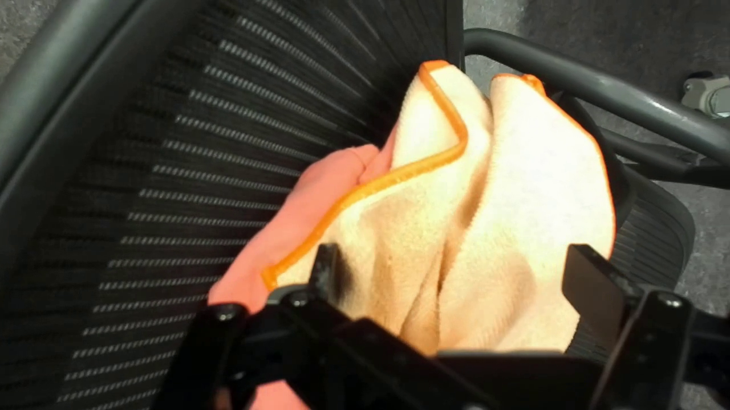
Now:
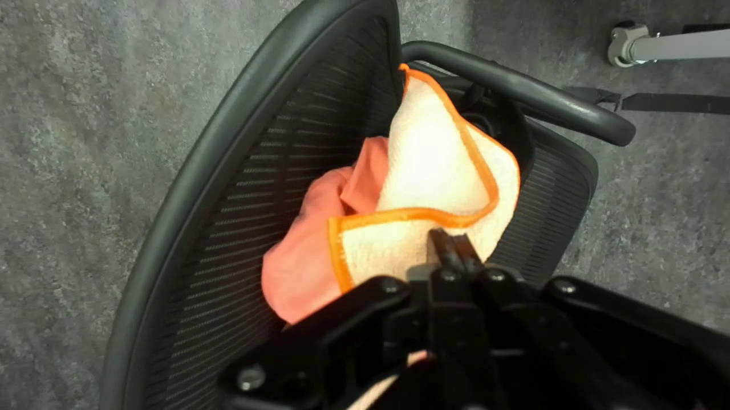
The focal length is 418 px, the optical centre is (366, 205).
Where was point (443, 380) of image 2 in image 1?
on the gripper
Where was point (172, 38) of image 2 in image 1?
hidden
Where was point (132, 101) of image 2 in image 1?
hidden
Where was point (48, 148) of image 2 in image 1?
hidden
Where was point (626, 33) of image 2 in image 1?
[704, 83]
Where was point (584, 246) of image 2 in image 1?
hidden
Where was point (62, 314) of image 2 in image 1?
hidden
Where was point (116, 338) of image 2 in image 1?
out of view
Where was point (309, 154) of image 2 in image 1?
[313, 110]
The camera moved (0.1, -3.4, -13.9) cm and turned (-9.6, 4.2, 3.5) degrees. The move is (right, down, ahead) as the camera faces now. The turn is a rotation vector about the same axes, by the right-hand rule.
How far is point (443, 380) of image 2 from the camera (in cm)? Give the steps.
Match in image 1: it moves with the camera, so can't triangulate
Depth: about 7.7 cm
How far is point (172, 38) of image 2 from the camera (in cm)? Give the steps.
Match in image 1: hidden, so can't triangulate
Depth: about 110.6 cm
